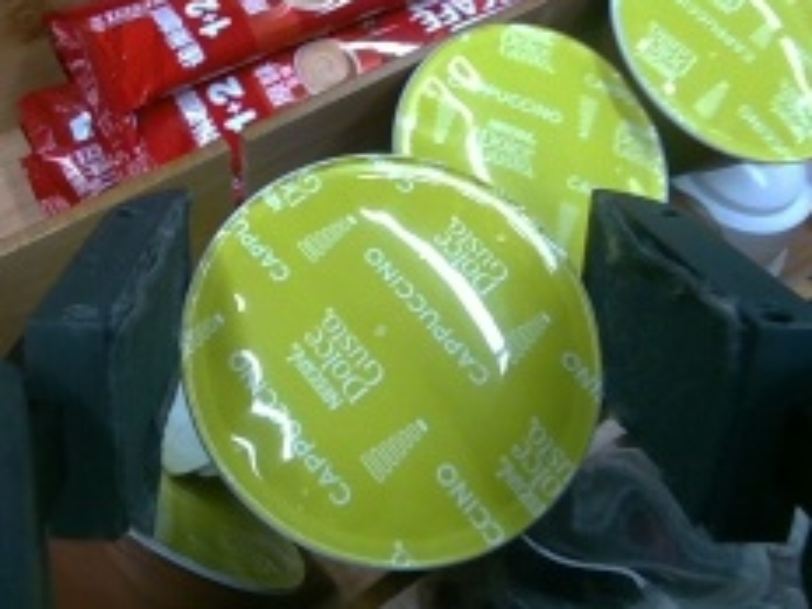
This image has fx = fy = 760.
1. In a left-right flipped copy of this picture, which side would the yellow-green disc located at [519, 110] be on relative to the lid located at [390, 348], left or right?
left
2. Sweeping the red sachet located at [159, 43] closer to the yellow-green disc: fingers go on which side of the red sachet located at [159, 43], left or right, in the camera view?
left
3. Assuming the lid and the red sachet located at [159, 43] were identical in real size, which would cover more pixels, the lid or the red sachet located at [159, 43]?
the lid
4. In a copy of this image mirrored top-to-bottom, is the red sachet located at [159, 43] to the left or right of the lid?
left
